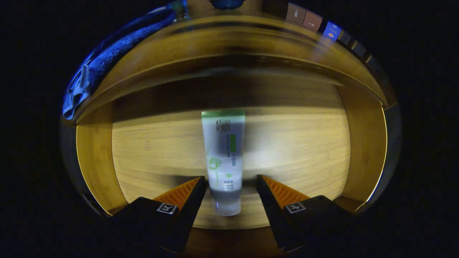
The physical width of the tube comes out to 3.8 centimetres.
The camera is separated from the tube by 11.3 centimetres.
